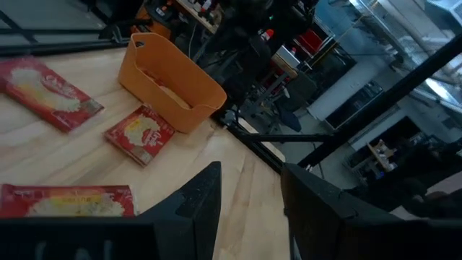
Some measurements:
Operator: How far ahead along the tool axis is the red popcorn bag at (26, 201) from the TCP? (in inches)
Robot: 5.8
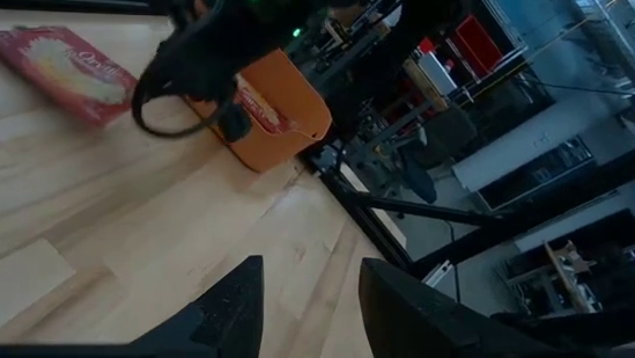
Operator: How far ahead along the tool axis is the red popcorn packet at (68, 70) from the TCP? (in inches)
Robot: 14.2
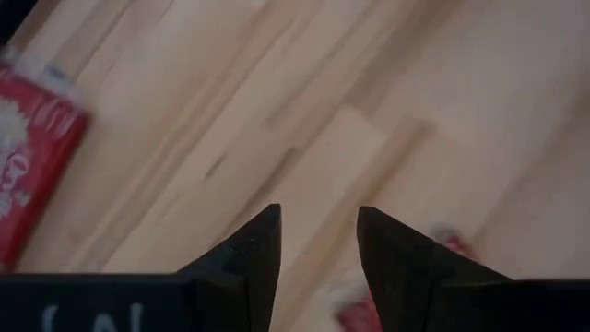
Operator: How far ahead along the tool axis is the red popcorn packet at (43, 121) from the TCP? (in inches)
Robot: 4.9
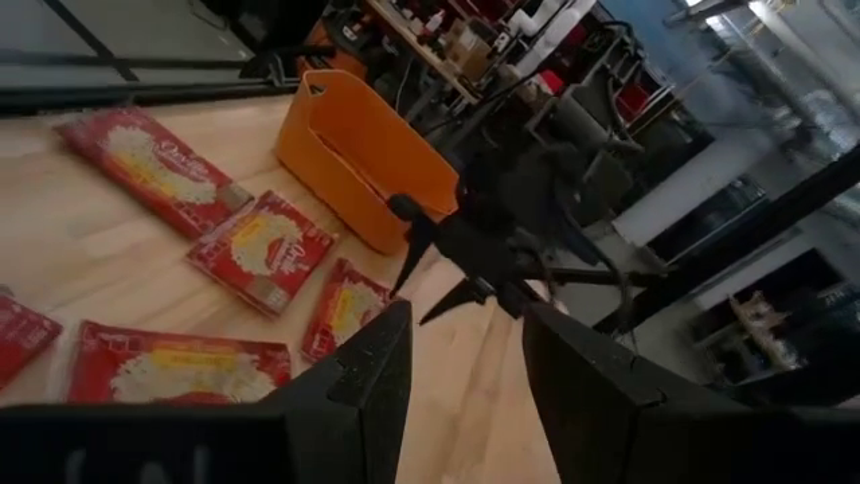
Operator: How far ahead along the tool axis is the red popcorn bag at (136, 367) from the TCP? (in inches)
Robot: 6.8
